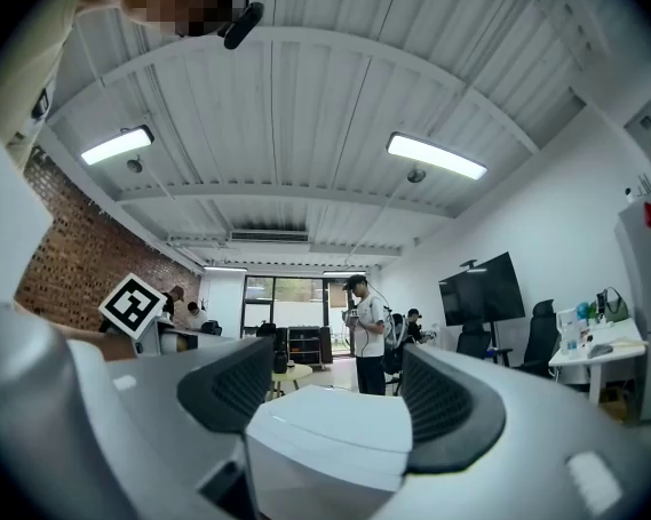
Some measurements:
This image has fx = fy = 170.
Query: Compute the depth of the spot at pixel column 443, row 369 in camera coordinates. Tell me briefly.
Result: About 5.6 cm from the camera.
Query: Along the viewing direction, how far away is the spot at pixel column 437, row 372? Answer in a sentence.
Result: It's roughly 5.7 cm from the lens.
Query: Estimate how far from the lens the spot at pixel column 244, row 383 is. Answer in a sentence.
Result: It's about 6.4 cm away.
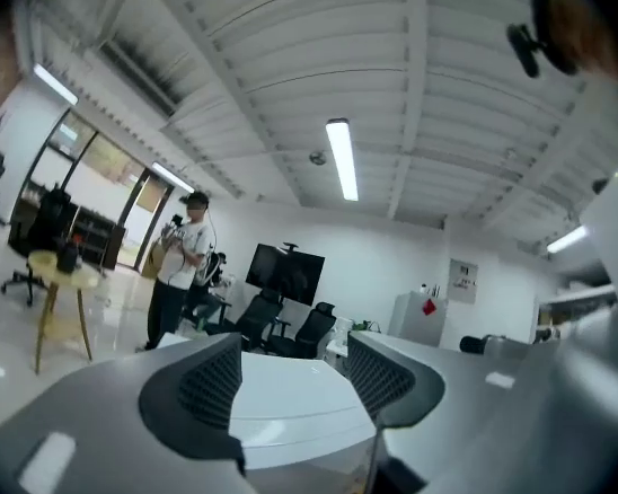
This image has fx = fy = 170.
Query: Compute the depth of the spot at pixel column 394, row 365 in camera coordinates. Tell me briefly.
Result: About 5.9 cm from the camera.
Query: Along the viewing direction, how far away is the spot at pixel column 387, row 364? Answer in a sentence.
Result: It's roughly 6.2 cm from the lens.
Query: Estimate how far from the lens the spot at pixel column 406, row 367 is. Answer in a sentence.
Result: It's about 5.4 cm away.
